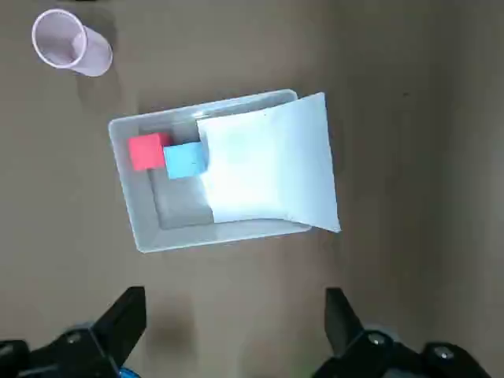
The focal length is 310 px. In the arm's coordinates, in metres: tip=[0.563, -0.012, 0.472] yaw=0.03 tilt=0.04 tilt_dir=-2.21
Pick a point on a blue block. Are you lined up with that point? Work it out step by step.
Blue block: pixel (184, 159)
Spot straight below the gripper: (259, 181)
Error right in the picture ~ -0.136 m
Error up in the picture ~ 0.048 m
Picture right, in the arm's axes = (cos(yaw), sin(yaw)) = (cos(0.03), sin(0.03)) = (1.000, 0.030)
Picture up, in the arm's axes = (-sin(yaw), cos(yaw)) = (-0.030, 1.000)
Move = error right * picture right + error up * picture up = -0.136 * (1.000, 0.030) + 0.048 * (-0.030, 1.000) = (-0.137, 0.044) m
Goal = tip + move = (0.563, -0.012) + (-0.137, 0.044) = (0.426, 0.032) m
Length of the move = sqrt((-0.137)**2 + 0.044**2) = 0.144 m
Lined up (within 0.02 m)? 0.144 >= 0.02, so no
